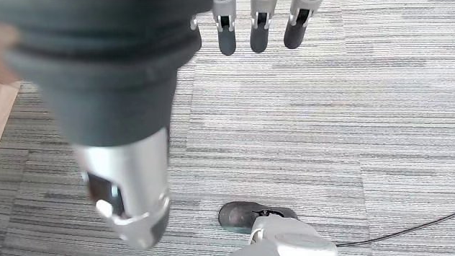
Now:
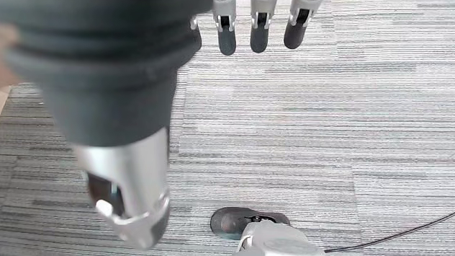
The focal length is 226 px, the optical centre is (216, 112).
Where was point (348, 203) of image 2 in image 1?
[356, 199]
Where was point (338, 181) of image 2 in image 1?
[346, 177]
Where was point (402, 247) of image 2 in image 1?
[411, 243]
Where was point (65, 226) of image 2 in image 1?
[77, 218]
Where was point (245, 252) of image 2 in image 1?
[257, 245]
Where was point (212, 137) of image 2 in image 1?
[220, 132]
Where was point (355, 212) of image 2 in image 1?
[363, 208]
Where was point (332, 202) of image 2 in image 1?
[340, 197]
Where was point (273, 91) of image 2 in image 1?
[280, 87]
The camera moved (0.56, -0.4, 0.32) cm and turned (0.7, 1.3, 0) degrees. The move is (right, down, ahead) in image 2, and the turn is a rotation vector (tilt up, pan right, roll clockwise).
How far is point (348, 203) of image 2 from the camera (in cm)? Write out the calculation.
Same point in image 1: (356, 199)
Lens distortion: small
Without the rotation = (356, 199) rotated by (-0.7, -1.3, 0) degrees = (350, 201)
Shift in x = 350 - 348 = 2 px, too small to triangulate
Depth ~ 48.4 cm
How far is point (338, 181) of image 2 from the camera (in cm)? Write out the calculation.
Same point in image 1: (346, 177)
Lens distortion: small
Without the rotation = (346, 177) rotated by (-0.7, -1.3, 0) degrees = (340, 179)
Shift in x = 340 - 338 = 2 px, too small to triangulate
Depth ~ 49.7 cm
